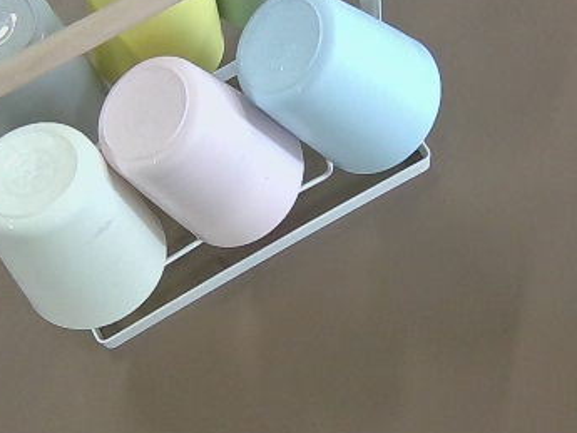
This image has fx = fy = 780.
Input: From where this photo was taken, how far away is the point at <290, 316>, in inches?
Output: 17.8 inches
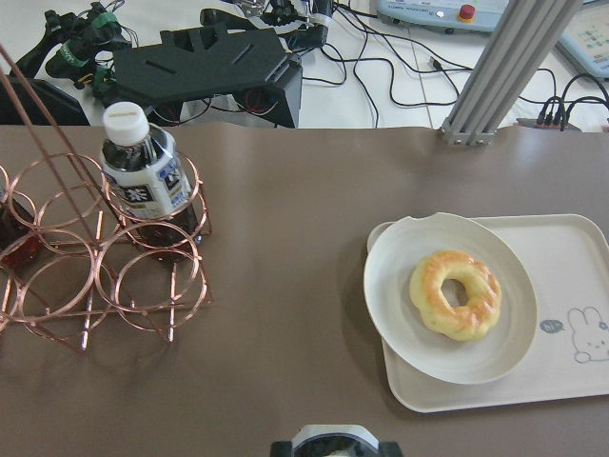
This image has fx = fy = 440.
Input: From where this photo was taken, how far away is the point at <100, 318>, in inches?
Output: 18.5 inches
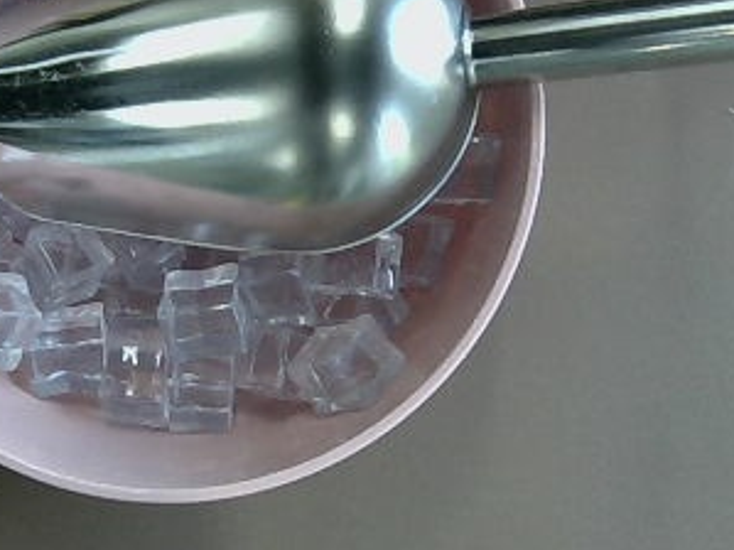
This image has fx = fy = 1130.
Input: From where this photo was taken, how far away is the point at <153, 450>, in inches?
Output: 13.0 inches
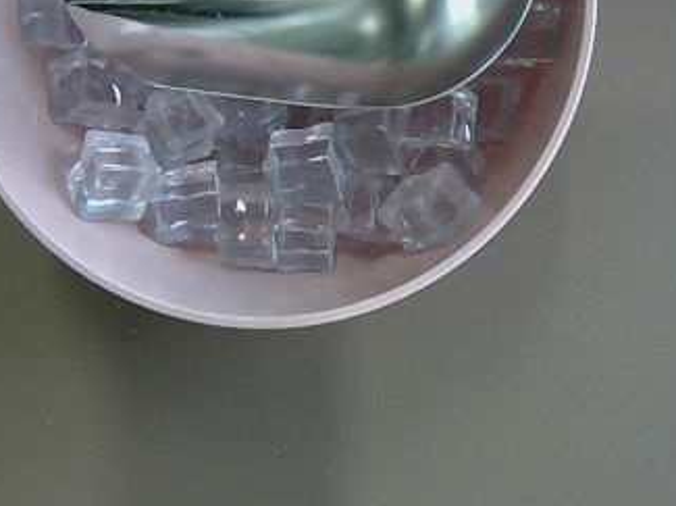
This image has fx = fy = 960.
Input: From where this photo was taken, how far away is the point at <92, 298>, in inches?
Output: 15.7 inches
